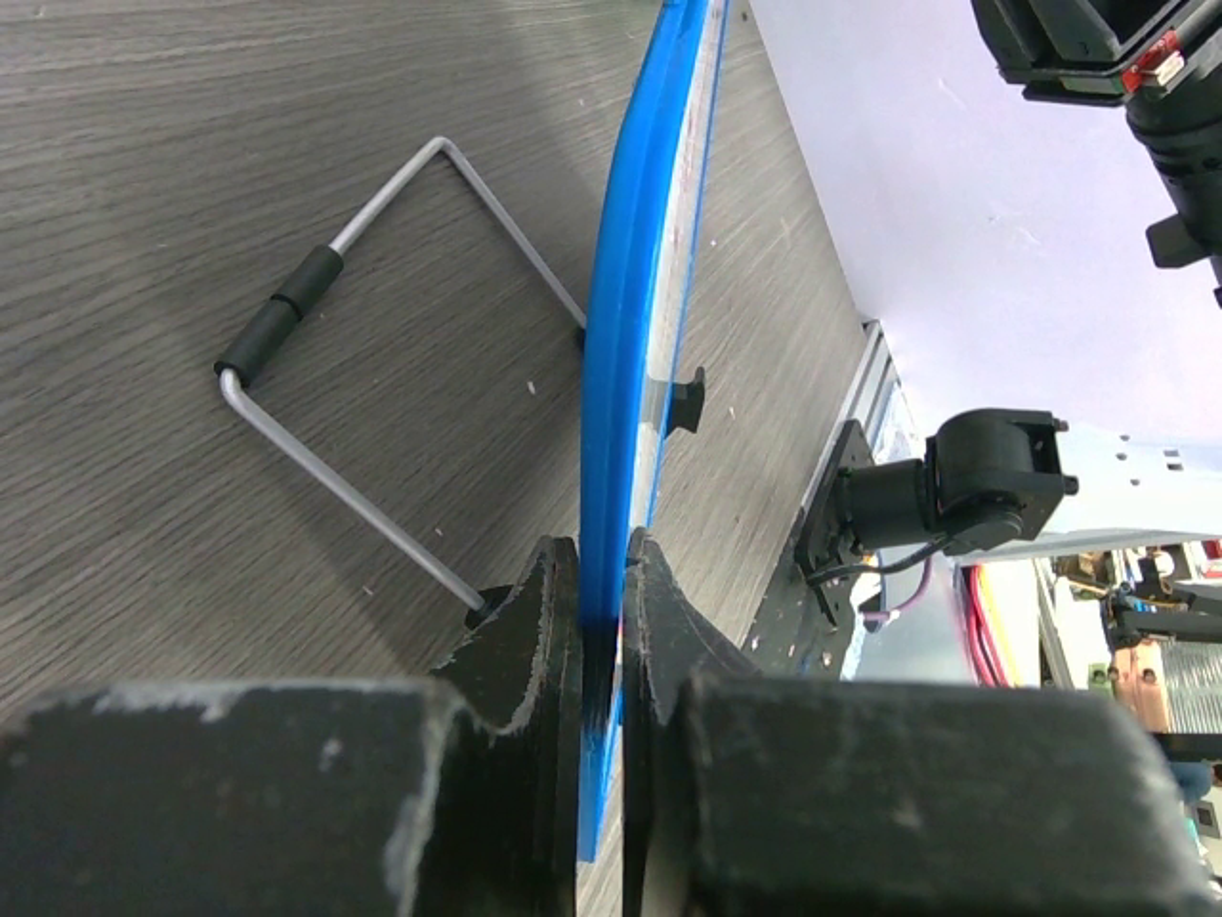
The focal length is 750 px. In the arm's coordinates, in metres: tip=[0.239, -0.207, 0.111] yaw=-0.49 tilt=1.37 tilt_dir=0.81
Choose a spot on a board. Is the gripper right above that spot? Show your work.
Board: at (621, 354)
Where the gripper would land: (312, 609)
Gap right in the image ≈ -0.052 m, after correcting for the viewing angle (in raw pixels, the point is right of the landing spot)
Gap up in the image ≈ 0.008 m
Image right, in the arm's axes = (cos(yaw), sin(yaw)) = (cos(-0.49), sin(-0.49)) = (0.882, -0.471)
Image up, in the arm's axes = (-sin(yaw), cos(yaw)) = (0.471, 0.882)
Move = gap right · image right + gap up · image up = -0.052 · (0.882, -0.471) + 0.008 · (0.471, 0.882) = (-0.042, 0.032) m
New position = tip + move = (0.239, -0.207) + (-0.042, 0.032) = (0.197, -0.175) m
Length of the move = √((-0.042)² + 0.032²) = 0.053 m
Lined up (within 0.02 m)? 0.053 ≥ 0.02, so no
